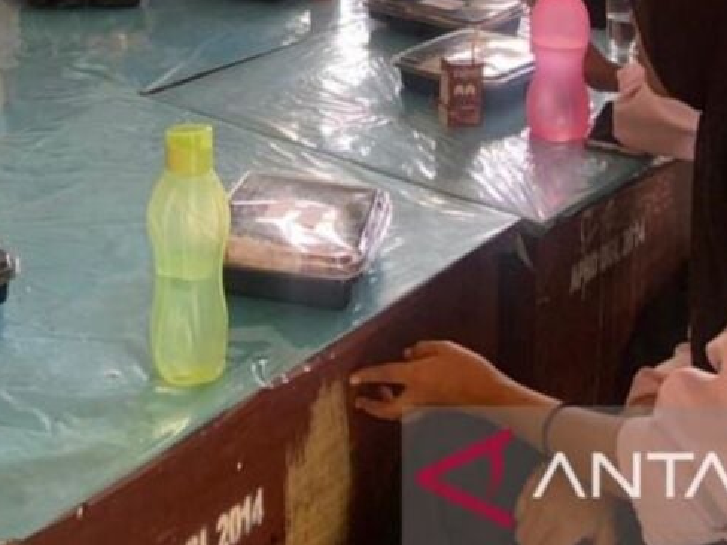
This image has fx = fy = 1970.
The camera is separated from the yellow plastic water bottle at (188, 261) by 2.14m.
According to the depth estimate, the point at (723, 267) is 2.22m from the camera.
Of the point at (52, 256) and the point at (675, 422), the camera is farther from the point at (52, 256).
